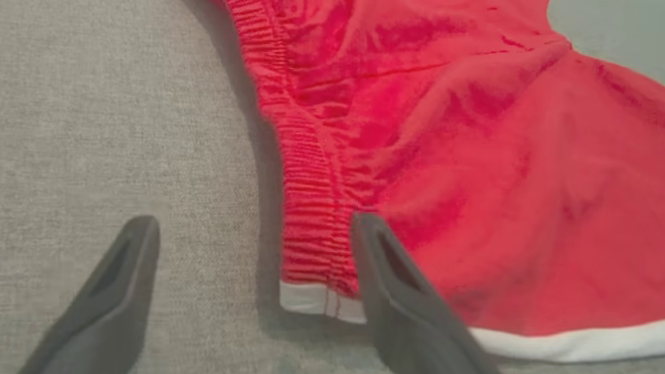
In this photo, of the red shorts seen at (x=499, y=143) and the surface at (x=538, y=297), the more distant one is the red shorts seen at (x=499, y=143).
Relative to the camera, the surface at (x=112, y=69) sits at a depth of 0.185 meters.
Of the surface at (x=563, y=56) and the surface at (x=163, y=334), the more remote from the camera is the surface at (x=563, y=56).
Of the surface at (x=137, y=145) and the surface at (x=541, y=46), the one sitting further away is the surface at (x=541, y=46).
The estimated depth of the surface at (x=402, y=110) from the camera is 0.201 meters.
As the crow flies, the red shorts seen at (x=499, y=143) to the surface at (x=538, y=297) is 0.066 meters.
